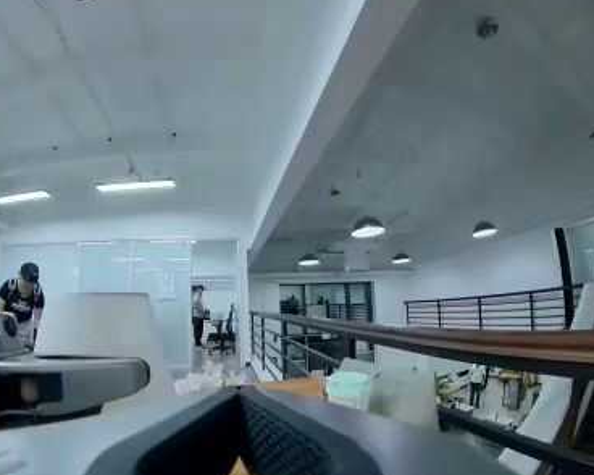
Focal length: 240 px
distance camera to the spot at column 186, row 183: 423.1 cm
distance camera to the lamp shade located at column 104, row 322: 20.1 cm
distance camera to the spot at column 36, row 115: 206.4 cm
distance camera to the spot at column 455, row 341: 55.5 cm
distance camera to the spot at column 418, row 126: 328.3 cm
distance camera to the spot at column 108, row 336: 19.8 cm
